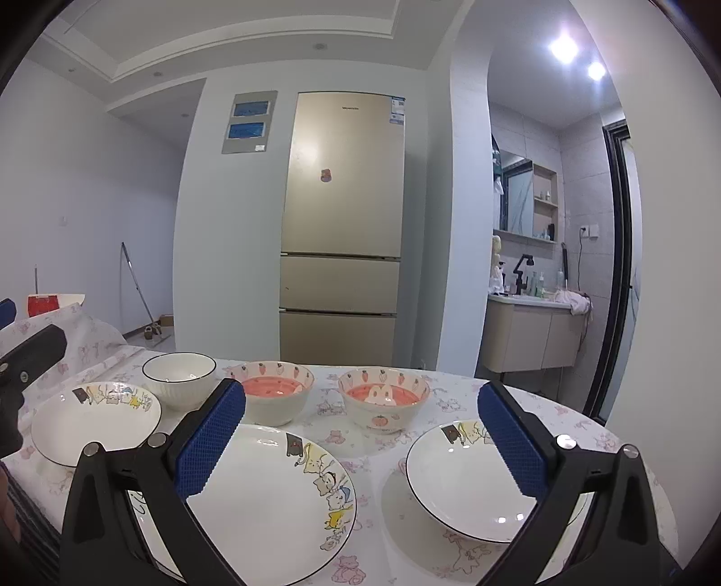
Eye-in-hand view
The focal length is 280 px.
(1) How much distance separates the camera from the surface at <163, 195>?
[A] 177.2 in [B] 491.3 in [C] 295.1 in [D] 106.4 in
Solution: [D] 106.4 in
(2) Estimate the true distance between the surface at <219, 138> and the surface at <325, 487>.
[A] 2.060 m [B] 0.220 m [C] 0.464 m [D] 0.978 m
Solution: [A] 2.060 m
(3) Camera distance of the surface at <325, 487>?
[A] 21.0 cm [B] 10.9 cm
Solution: [A] 21.0 cm
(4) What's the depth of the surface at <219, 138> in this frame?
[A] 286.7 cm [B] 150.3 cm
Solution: [B] 150.3 cm
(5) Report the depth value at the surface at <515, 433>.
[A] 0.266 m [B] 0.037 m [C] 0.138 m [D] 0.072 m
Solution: [D] 0.072 m
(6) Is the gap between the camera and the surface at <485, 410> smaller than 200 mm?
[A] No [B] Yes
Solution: [B] Yes
